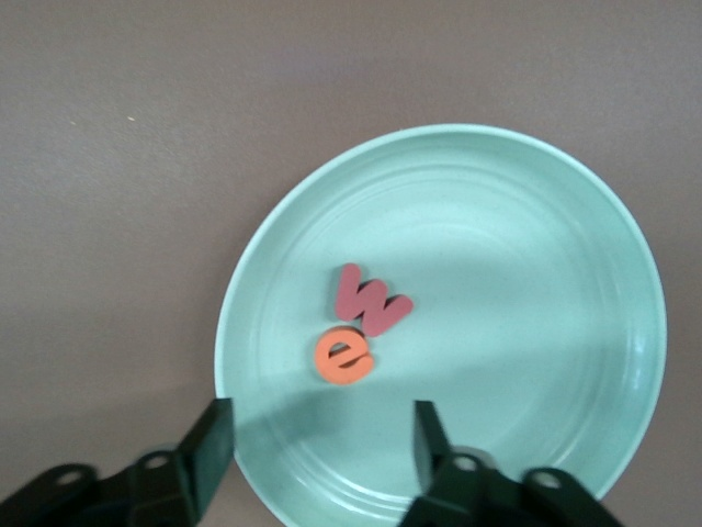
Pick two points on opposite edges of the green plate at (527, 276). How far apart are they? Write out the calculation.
Physical size ≈ 19.5 cm
Edge pixels: (215, 353), (661, 291)
Size in pixels = √((661 - 215)² + (353 - 291)²) = 450 px
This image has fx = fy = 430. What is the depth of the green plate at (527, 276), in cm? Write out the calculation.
Depth = focal length · physical size / size in pixels = 430 · 19.5 / 450 = 18.6 cm
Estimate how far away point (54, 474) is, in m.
0.104
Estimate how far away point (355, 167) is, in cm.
17.3
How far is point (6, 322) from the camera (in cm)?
18.4
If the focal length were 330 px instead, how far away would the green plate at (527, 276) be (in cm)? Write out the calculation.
Depth = focal length · physical size / size in pixels = 330 · 19.5 / 450 = 14.3 cm
